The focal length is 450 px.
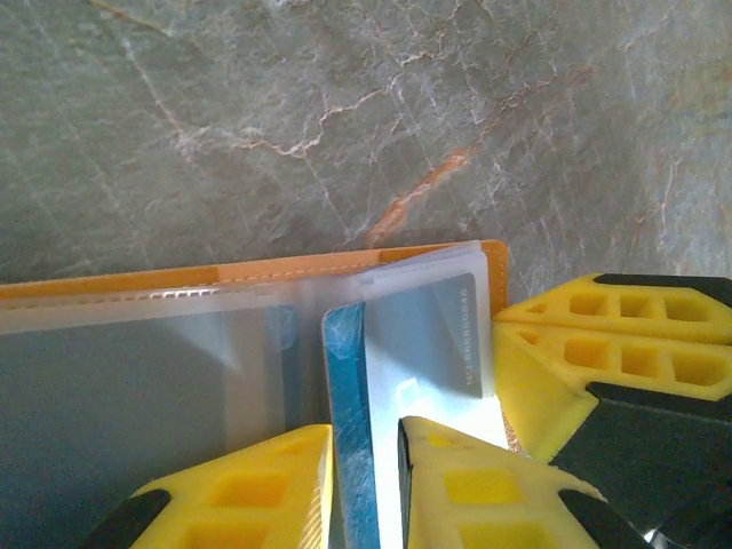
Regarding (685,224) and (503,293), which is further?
(685,224)

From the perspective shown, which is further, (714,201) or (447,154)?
(714,201)

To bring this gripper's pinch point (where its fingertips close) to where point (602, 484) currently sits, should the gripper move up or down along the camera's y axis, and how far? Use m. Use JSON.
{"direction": "down", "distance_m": 0.021}

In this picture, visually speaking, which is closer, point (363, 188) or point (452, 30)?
point (363, 188)

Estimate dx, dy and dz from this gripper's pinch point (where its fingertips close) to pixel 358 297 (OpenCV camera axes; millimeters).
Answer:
(-2, -30, 4)

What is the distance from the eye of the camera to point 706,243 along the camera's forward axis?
1.122 feet

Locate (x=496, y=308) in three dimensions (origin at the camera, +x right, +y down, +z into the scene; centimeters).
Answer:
(4.6, 1.1, 15.3)

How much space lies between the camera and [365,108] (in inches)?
4.55

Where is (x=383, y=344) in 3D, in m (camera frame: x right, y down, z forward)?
(0.005, 0.016, 0.102)

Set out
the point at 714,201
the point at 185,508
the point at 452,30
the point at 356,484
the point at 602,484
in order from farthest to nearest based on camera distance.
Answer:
the point at 714,201 > the point at 452,30 > the point at 602,484 > the point at 356,484 > the point at 185,508

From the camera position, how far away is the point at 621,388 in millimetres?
106

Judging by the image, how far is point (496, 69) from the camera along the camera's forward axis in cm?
15.5

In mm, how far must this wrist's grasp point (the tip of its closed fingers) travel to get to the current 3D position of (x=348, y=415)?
7

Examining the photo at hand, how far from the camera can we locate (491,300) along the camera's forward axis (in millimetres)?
150

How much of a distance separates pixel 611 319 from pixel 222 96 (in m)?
0.12

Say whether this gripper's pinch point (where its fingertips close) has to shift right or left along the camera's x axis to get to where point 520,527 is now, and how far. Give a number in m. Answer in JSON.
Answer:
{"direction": "right", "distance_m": 0.020}

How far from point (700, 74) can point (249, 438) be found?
0.40m

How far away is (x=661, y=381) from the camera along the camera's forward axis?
0.11m

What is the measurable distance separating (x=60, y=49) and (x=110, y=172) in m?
0.02

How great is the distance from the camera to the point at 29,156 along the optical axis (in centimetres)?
7.0

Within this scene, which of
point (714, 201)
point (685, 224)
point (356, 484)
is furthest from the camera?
point (714, 201)

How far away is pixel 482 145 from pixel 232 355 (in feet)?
0.35

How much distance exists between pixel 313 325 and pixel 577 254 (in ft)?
0.47

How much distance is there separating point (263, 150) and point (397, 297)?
0.146 feet

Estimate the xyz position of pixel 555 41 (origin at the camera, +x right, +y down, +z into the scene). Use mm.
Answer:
(79, -95, 182)

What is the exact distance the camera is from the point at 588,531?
54 millimetres

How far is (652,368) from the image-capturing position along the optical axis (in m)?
0.11
